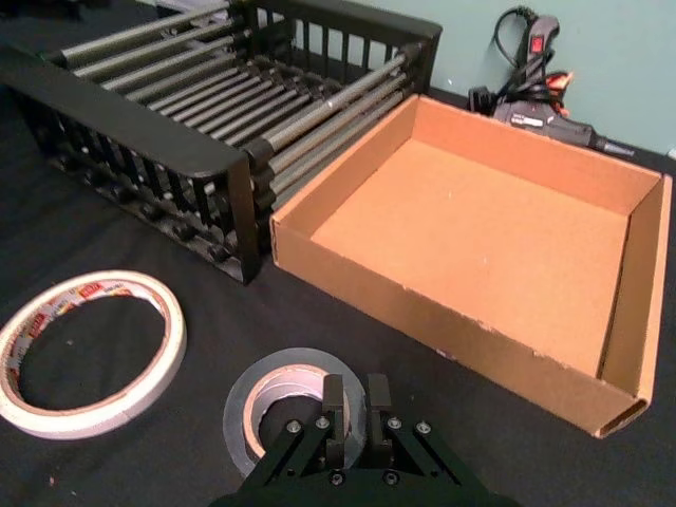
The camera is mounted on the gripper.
How far does the white tape @ column 89, row 354 lie from the point of view of this shot? Report lengths in mm. Roughly is fine. Leave out the unit.

219

What distance separates the brown box @ column 444, row 329 from the camera? Report lengths in mm. Roughly is fine. Leave out the unit.

213

Is the surface at column 658, row 171 nearer to the point the photo was taken from than the surface at column 271, row 427? (yes/no)

No.

the surface at column 469, row 210 or the silver tape @ column 277, row 365 nearer to camera

silver tape @ column 277, row 365

Would you say the black box @ column 126, row 111 or the surface at column 559, row 171 is farther from the camera?

surface at column 559, row 171

